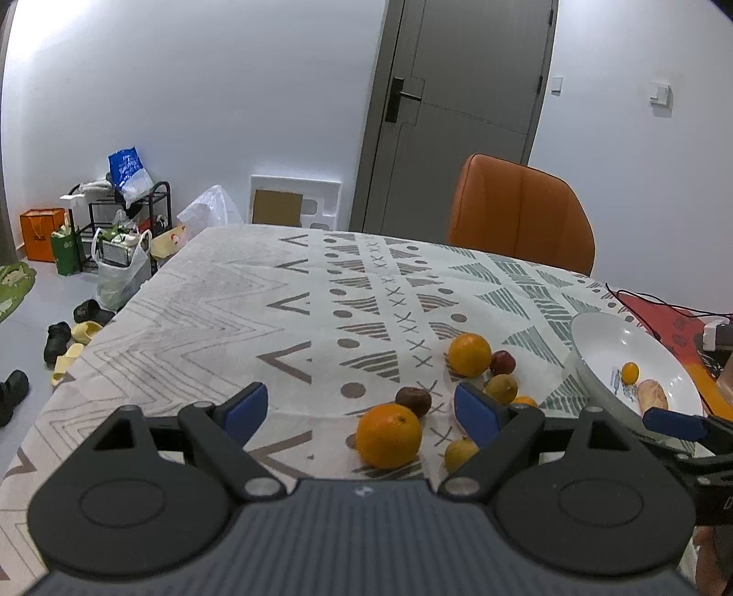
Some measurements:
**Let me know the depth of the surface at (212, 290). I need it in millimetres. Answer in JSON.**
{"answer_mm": 339}

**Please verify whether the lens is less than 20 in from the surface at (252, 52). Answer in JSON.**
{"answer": false}

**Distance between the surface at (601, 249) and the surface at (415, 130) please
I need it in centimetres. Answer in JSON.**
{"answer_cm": 103.7}

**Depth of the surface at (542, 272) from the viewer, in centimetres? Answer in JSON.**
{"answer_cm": 54.4}

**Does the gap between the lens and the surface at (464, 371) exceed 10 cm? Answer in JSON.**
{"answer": true}

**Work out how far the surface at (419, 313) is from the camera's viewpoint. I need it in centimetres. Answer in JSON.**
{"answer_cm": 35.7}

